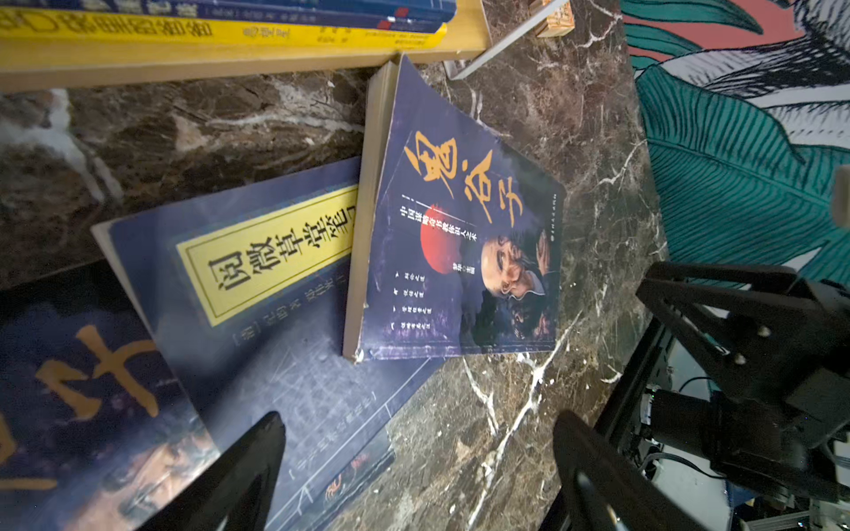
Q: With x set to the yellow label located at x=255, y=257's center column, would img[:, x:] contain the portrait book located at x=456, y=282's center? Answer in JSON.
A: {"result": "yes"}
Q: If the arm is centered on the portrait book located at x=456, y=282 and needs to be centered on the yellow label located at x=255, y=257, does it move right or left in the camera view? Answer in JSON.
A: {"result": "left"}
Q: If the portrait book located at x=456, y=282 and the yellow label located at x=255, y=257 swapped places, would the portrait book located at x=456, y=282 end up farther from the camera than it is now? Answer in JSON.
A: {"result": "no"}
